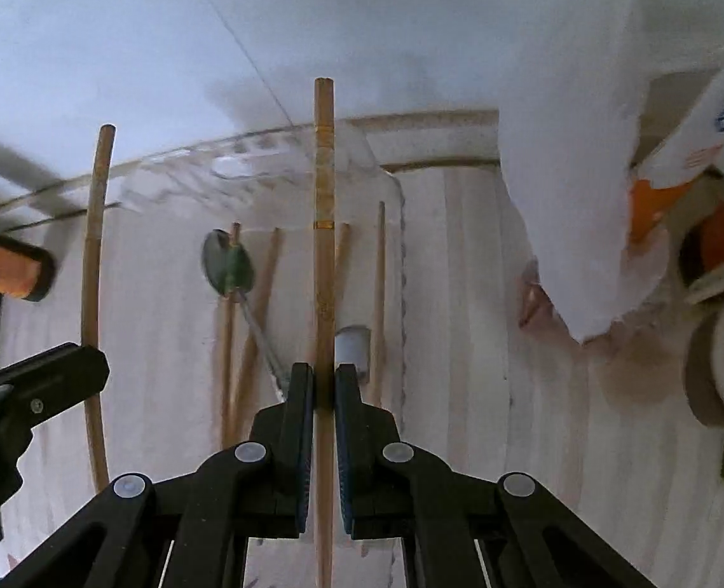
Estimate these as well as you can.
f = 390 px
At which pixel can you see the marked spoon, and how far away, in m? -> (227,263), 0.267 metres
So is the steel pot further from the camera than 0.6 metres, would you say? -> There isn't a steel pot in this view.
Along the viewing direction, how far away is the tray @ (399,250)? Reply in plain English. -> About 0.264 metres.
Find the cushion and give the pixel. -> I can't see the cushion here.
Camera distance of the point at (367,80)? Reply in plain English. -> I'd say 0.194 metres.
